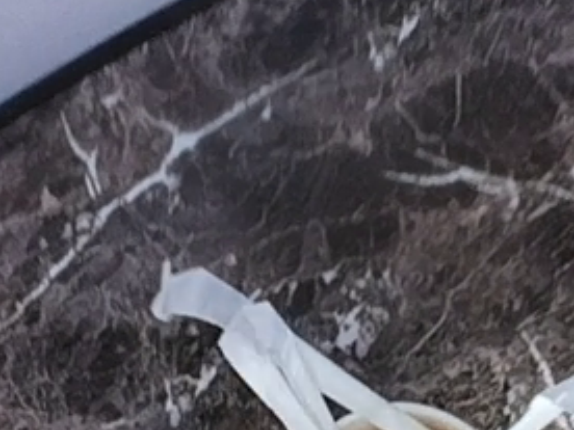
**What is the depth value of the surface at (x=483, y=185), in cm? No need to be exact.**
40 cm

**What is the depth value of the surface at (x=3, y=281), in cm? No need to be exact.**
47 cm

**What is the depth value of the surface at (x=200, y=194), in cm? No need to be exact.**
45 cm

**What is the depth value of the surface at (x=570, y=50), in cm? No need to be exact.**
41 cm

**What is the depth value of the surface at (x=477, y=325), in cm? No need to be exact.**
38 cm

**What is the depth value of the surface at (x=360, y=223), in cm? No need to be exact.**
41 cm

